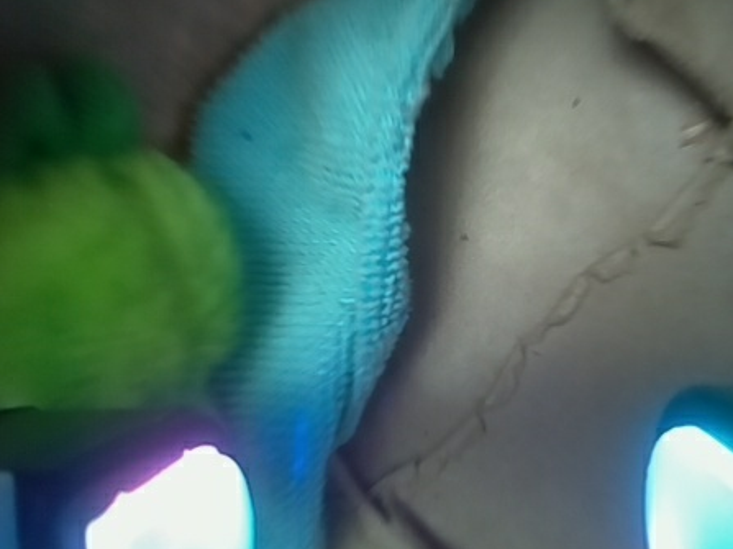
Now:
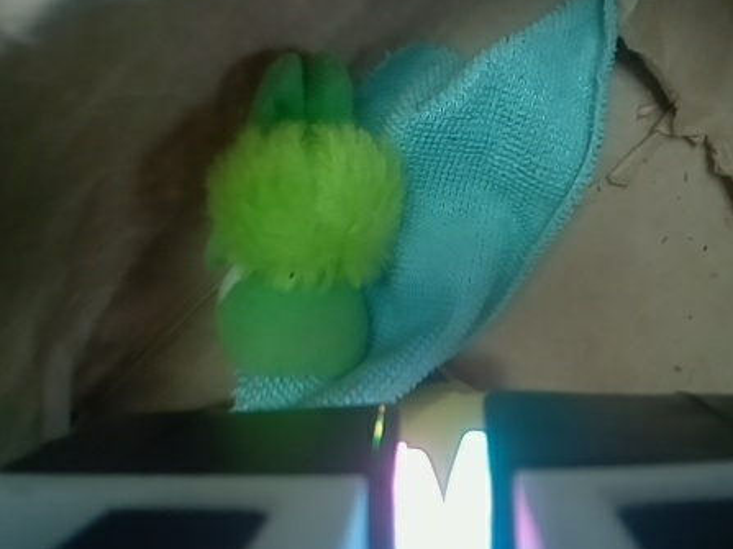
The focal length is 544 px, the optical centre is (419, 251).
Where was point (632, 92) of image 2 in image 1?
[666, 108]
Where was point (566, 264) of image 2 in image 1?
[597, 370]
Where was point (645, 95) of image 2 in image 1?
[689, 111]
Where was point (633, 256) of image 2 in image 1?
[706, 353]
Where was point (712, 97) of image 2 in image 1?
out of view
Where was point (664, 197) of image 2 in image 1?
out of view
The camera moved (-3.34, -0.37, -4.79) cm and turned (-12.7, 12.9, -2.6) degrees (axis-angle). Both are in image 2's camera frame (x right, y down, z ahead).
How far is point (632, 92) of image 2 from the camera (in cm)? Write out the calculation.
Match in image 1: (666, 108)
Lens distortion: small
With the camera's turn undone = (666, 108) rotated by (12.7, -12.9, 2.6) degrees = (552, -5)
Disparity in y = -5 - 92 = -97 px
Pixels from centre = -5 - 251 = -256 px
Depth = (focal length · move down - pixels from centre · move ahead) / disparity = (544 · (-0.37) - (-256) · (-4.79)) / (-97) = (-201.28 - 1226.24) / (-97) = -1427.52 / (-97) = 14.7 cm
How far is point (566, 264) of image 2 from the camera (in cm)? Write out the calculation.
Match in image 1: (597, 370)
Lens distortion: small
With the camera's turn undone = (597, 370) rotated by (12.7, -12.9, 2.6) degrees = (463, 249)
Disparity in x = 463 - 566 = -103 px
Pixels from centre = 463 - 419 = 44 px
Depth = (focal length · move right - pixels from centre · move ahead) / disparity = (544 · (-3.34) - 44 · (-4.79)) / (-103) = (-1816.96 - (-210.76)) / (-103) = -1606.2 / (-103) = 15.6 cm
